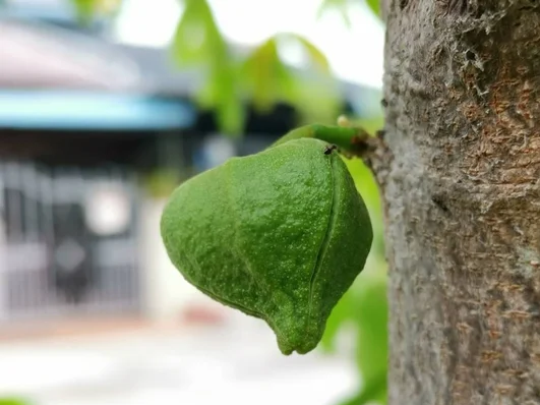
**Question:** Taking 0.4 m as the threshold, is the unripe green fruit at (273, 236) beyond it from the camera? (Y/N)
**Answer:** N

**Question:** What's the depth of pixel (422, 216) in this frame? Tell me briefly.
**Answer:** I'd estimate 0.257 m.

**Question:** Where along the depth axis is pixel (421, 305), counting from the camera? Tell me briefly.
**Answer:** Around 0.262 m.

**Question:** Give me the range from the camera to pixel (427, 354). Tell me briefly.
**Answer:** Looks like 0.264 m.

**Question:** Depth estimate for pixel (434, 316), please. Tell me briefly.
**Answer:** Roughly 0.260 m from the viewpoint.

